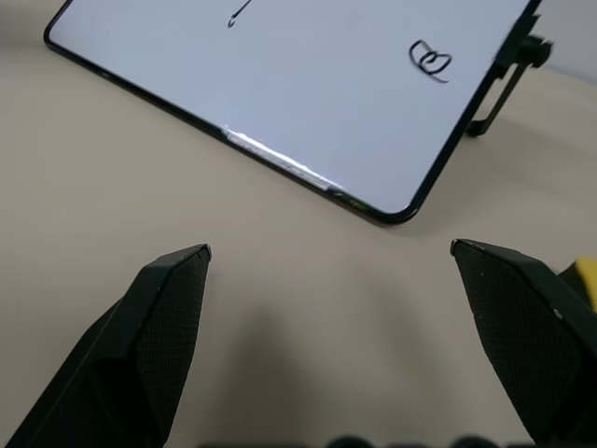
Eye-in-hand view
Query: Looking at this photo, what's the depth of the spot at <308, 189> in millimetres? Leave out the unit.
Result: 189
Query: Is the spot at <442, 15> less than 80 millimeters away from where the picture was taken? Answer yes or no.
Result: no
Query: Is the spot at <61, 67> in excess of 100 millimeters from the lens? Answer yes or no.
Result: yes
